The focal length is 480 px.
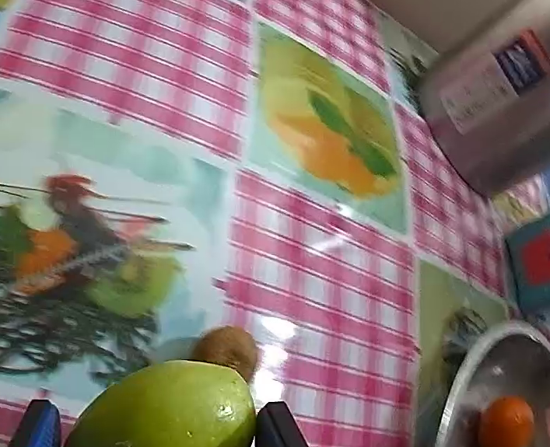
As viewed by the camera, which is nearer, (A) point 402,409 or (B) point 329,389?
(B) point 329,389

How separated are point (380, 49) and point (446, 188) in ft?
0.417

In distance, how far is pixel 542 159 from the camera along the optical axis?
344mm

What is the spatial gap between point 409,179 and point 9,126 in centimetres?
24.1

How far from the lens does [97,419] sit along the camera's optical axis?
0.319ft

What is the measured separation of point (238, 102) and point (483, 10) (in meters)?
0.326

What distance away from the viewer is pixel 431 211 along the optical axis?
31.3 centimetres

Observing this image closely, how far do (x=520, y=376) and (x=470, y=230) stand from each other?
111 mm

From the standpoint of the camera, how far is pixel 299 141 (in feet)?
0.846

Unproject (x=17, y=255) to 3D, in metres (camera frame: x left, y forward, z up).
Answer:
(0.091, 0.152, -0.010)

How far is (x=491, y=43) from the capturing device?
31.8cm

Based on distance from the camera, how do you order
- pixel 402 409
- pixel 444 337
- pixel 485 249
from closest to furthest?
1. pixel 402 409
2. pixel 444 337
3. pixel 485 249

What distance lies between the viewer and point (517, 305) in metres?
0.356

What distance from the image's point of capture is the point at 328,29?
337 millimetres

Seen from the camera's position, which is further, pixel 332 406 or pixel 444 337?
pixel 444 337

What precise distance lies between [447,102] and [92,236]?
0.291 metres

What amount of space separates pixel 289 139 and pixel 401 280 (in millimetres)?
100

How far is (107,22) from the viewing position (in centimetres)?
21.7

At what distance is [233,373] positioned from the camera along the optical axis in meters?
0.117

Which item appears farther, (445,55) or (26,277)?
(445,55)

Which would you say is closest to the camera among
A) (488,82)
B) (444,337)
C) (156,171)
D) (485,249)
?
(156,171)

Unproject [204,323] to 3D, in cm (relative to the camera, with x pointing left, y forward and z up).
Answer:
(2.7, 18.5, -3.9)

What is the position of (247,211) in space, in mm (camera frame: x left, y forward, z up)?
(12, 219, 5)
